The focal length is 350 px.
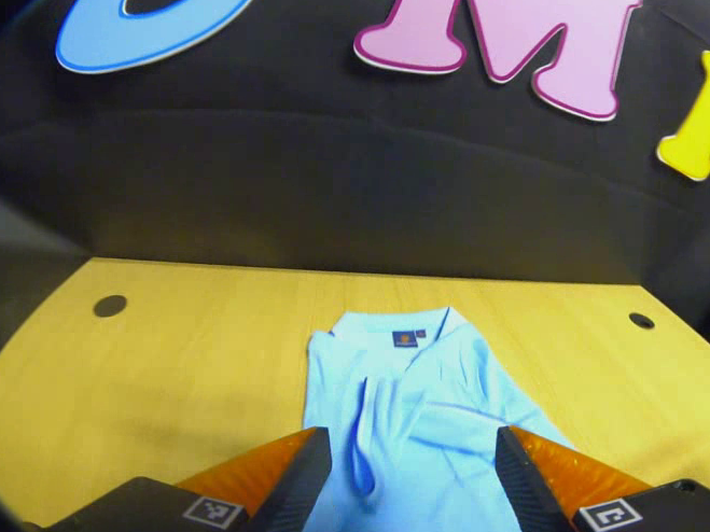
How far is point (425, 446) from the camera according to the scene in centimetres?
23.8

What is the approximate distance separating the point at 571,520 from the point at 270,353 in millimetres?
320

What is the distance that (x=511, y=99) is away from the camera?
1.070 ft

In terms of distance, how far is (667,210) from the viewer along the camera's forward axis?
1.396 feet

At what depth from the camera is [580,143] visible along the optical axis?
1.183 ft

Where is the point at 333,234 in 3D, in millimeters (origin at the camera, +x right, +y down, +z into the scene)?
(-29, -47, 456)

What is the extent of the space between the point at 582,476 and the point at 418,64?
0.384m

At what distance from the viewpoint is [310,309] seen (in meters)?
0.423

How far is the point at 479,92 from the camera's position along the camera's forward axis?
1.052 ft

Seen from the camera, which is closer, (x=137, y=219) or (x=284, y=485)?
(x=284, y=485)

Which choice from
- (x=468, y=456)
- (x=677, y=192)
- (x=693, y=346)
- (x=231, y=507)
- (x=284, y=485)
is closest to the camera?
(x=231, y=507)

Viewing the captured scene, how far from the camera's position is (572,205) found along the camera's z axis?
0.421 metres

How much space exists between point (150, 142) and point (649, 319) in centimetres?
78.3

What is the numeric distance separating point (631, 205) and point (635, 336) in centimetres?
24.2

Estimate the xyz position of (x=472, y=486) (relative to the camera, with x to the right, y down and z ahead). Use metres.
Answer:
(0.076, 0.183, 0.196)

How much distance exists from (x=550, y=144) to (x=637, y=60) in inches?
8.70

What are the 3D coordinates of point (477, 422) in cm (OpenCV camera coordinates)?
(9.2, 14.2, 23.9)

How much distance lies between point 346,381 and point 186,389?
15.5 centimetres

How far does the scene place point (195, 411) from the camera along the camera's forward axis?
25.6cm

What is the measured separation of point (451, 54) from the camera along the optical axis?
288 millimetres

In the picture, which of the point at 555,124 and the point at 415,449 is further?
the point at 555,124

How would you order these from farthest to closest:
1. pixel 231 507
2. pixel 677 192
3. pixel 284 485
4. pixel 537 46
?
pixel 677 192 → pixel 537 46 → pixel 284 485 → pixel 231 507

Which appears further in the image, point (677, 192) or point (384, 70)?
point (677, 192)
